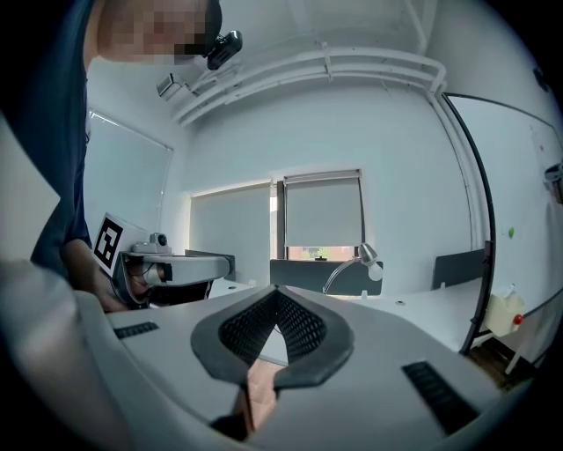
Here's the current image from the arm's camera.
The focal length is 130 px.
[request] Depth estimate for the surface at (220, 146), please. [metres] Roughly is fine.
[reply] 1.45 metres
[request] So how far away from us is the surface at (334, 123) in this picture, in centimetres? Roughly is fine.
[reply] 102 centimetres
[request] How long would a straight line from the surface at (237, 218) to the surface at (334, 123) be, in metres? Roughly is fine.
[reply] 1.36 metres
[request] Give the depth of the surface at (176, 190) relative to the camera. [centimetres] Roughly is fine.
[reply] 154 centimetres
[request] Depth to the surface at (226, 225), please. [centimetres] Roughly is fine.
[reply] 145 centimetres
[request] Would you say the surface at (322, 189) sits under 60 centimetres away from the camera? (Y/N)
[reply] N
